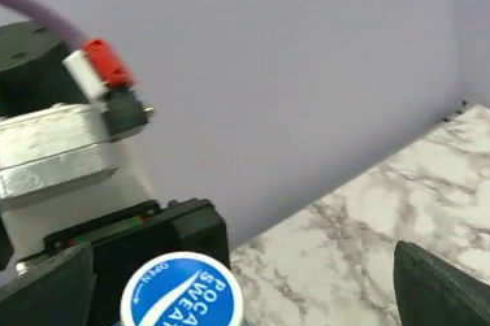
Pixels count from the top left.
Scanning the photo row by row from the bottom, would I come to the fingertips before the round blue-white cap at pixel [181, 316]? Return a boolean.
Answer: False
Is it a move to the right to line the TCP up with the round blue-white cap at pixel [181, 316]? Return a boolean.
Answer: False
